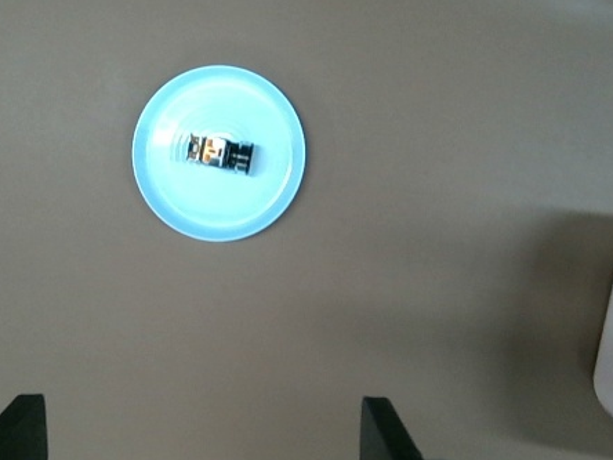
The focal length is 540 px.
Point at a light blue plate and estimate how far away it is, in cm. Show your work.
Location: (225, 101)
Opposite edges: (219, 66), (219, 241)
Apparent span = 241 - 66 = 175 px
True span ~ 18.5 cm
Distance = focal length * true span / apparent span = 540 * 18.5 / 175 = 57.1 cm
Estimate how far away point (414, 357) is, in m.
0.585
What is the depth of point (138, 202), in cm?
60.1
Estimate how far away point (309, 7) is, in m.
0.564
